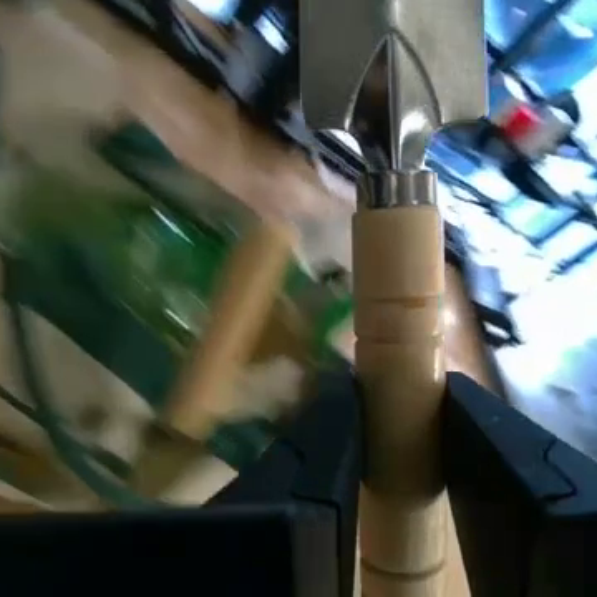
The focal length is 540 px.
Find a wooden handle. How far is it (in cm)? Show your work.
Pixel: (398, 242)
Edge pixels: (363, 400), (441, 400)
Size in pixels = 441 - 363 = 78 px
True size ~ 1.3 cm
Distance = focal length * true size / size in pixels = 540 * 1.3 / 78 = 9.0 cm
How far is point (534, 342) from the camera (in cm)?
350.0
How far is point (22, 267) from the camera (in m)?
0.172
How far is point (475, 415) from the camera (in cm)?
8.2
